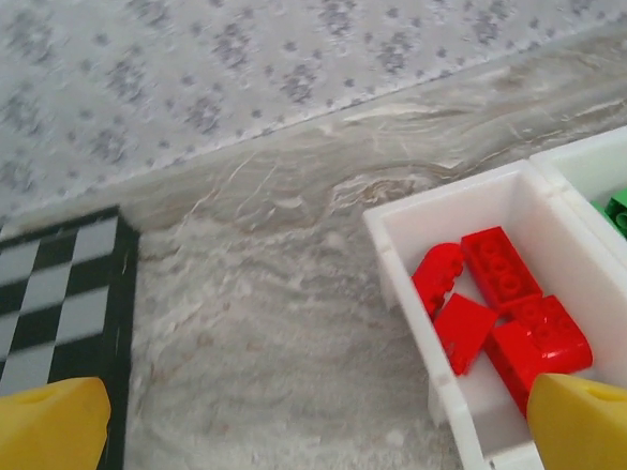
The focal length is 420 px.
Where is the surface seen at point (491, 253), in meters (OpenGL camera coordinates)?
(0.132, -0.014, -0.312)

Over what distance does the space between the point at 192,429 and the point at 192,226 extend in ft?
0.661

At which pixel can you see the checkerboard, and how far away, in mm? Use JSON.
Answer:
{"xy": [36, 307], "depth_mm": 347}

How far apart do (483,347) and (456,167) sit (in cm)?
18.8

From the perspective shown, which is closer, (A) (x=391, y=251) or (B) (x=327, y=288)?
(A) (x=391, y=251)

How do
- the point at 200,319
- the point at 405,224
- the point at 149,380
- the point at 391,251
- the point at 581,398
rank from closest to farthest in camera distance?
the point at 581,398 < the point at 391,251 < the point at 405,224 < the point at 149,380 < the point at 200,319

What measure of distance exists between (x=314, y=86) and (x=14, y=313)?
1.240 ft

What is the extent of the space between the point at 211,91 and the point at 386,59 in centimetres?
20.4

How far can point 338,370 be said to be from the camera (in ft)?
1.003

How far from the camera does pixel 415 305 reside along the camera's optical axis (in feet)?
0.791

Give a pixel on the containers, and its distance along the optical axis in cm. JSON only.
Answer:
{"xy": [444, 192], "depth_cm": 28.7}

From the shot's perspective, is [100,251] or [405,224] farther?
[100,251]

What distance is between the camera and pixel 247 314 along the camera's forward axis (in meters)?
0.351

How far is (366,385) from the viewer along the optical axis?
0.968 feet

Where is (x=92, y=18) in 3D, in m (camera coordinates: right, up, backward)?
(-0.205, 0.201, -0.387)

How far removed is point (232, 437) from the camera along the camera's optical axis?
291 mm

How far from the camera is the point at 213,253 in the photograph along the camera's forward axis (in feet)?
1.313

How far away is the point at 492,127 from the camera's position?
43.0cm

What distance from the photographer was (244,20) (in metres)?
0.421
